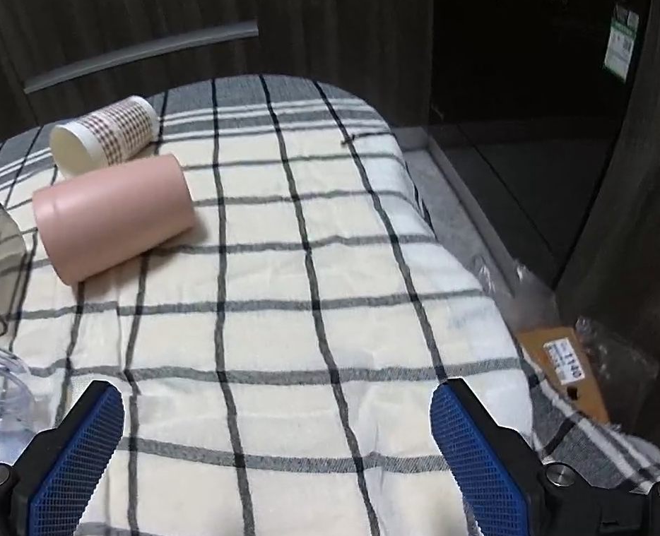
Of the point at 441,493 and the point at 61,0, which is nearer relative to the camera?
the point at 441,493

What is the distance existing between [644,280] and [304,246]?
438 millimetres

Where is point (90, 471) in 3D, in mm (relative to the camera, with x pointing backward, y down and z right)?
(-82, 48, -55)

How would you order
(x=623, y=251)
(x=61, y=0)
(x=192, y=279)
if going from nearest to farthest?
(x=192, y=279)
(x=623, y=251)
(x=61, y=0)

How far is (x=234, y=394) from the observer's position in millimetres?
226

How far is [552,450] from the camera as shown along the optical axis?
19.3 cm

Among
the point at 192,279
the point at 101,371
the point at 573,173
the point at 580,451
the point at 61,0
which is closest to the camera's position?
the point at 580,451

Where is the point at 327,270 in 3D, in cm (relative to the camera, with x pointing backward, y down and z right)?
(-28.4, 0.2, -0.2)

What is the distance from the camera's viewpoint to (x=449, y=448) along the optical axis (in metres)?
0.10

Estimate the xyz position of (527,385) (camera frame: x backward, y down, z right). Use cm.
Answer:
(-22.4, 6.6, 11.4)

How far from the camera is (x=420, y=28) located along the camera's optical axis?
0.92 meters

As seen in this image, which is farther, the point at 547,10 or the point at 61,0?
the point at 61,0

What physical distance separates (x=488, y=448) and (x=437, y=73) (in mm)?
1026

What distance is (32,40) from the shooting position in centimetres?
72.2

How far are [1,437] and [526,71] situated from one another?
2.560ft

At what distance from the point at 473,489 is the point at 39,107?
3.785 ft

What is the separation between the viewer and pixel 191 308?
0.27m

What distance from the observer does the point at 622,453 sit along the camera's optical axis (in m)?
0.17

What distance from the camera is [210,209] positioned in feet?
1.09

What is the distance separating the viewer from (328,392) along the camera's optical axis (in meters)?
0.23

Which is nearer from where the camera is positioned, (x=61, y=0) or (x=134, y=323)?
(x=134, y=323)

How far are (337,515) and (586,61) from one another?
577 millimetres

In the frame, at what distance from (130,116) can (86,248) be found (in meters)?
0.17
